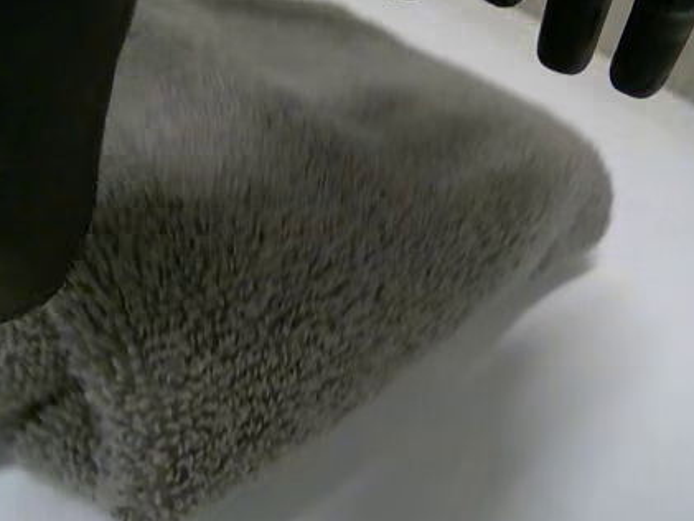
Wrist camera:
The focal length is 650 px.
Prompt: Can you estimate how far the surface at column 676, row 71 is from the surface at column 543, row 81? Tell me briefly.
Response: About 7.4 inches, straight-line.

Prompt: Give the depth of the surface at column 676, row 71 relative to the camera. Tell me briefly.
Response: Looks like 24.4 inches.

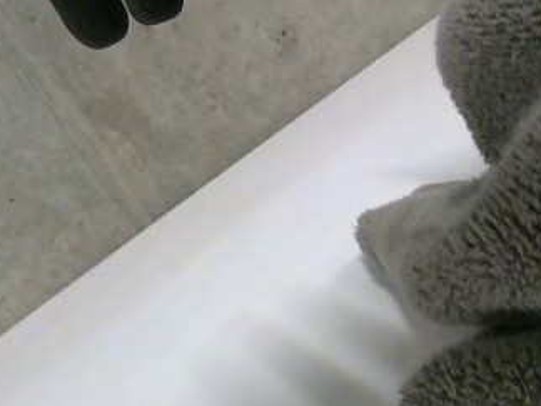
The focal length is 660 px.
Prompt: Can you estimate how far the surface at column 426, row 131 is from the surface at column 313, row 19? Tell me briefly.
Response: About 10.1 inches, straight-line.

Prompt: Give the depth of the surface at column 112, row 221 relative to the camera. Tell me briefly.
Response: Looks like 23.7 inches.

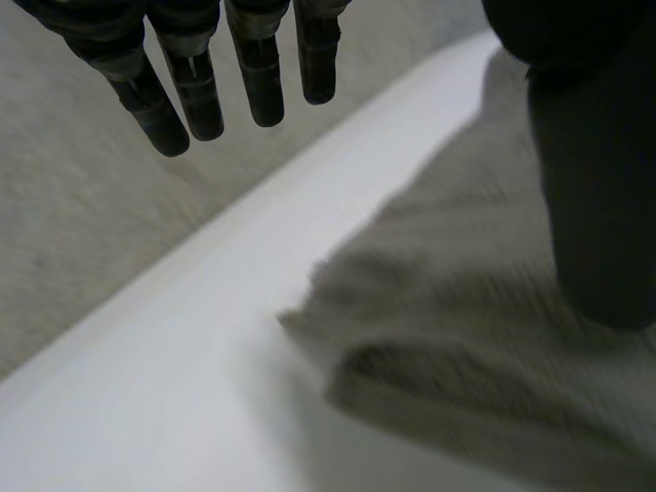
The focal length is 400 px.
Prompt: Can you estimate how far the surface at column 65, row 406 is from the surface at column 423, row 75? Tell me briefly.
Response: About 29.7 inches, straight-line.

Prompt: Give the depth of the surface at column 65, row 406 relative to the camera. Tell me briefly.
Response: Looks like 14.6 inches.

